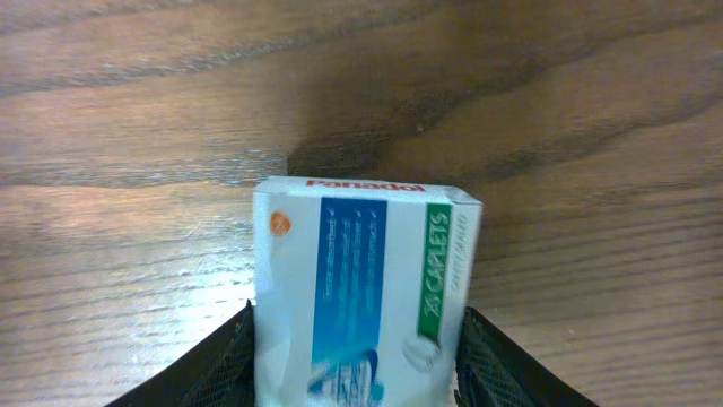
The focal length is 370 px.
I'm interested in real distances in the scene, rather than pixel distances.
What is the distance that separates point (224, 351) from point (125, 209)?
0.217 feet

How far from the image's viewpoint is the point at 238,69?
0.344 ft

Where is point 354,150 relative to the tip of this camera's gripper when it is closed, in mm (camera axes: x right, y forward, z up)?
(-1, 13, 50)

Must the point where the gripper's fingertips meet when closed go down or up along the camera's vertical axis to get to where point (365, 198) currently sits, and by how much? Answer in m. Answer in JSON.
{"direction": "up", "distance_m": 0.036}

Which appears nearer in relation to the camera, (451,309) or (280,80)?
(451,309)

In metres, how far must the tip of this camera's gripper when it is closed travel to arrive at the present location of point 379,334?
0.019

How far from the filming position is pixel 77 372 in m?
0.119

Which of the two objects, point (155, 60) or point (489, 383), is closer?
point (489, 383)

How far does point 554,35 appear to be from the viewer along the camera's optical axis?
103 mm

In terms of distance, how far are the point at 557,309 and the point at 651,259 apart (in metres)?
0.032

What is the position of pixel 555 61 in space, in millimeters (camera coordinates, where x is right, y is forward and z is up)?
(56, 104, 40)

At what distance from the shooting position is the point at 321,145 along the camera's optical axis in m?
0.108

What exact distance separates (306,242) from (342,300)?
1.4 cm

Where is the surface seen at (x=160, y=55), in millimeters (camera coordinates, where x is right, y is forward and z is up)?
(-57, 104, 42)

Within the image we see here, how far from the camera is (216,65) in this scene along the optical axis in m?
0.105

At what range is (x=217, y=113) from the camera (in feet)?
0.351

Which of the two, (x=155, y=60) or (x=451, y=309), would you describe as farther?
(x=155, y=60)

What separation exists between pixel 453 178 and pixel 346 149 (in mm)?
33

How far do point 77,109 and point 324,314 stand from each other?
0.315ft

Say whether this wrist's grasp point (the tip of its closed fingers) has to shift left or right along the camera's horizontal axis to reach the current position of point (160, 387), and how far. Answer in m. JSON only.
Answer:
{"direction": "left", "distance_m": 0.031}

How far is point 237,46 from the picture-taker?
0.104 meters

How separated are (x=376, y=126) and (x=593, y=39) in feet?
0.217

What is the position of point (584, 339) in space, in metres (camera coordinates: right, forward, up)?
(0.072, 0.116, -0.044)

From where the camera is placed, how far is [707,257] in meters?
0.112

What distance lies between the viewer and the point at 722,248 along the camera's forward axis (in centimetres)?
11.1
